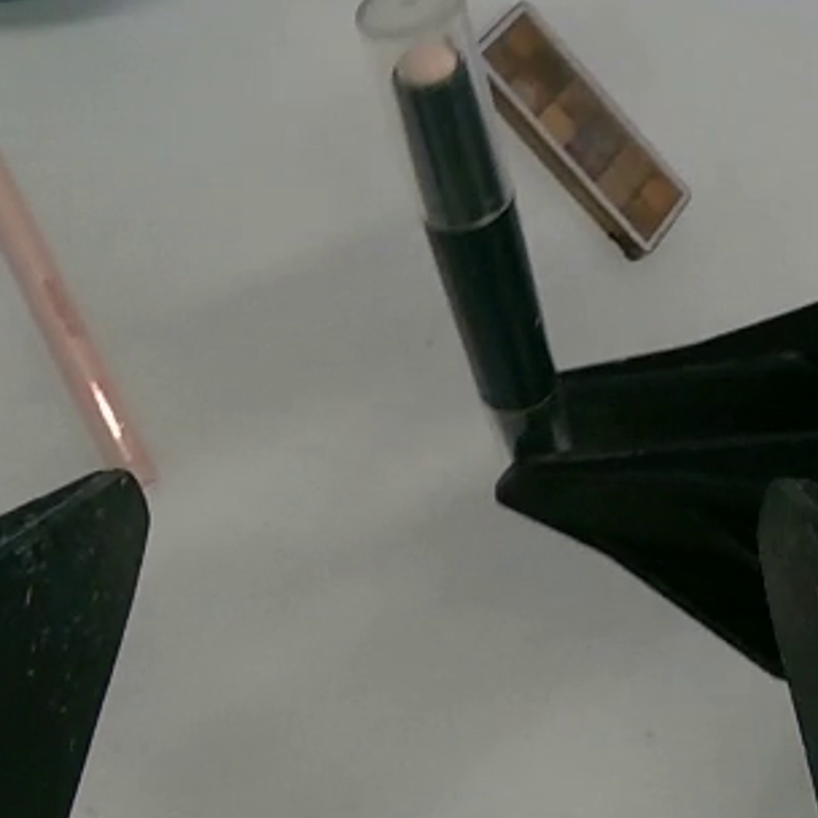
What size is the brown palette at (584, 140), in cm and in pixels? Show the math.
Actual size ~ 13.0 cm
Endpoints: (489, 28), (664, 233)
Size in pixels = sqrt((664 - 489)**2 + (233 - 28)**2) = 270 px
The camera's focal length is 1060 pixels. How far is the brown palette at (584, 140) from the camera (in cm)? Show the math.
Distance from the camera = focal length * actual size / size in pixels = 1060 * 13.0 / 270 = 51.0 cm
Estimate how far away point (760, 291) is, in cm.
56.2
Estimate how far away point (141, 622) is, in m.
0.358
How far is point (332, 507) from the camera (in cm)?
40.5
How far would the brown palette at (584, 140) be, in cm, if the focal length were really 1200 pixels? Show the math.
Distance from the camera = focal length * actual size / size in pixels = 1200 * 13.0 / 270 = 57.8 cm
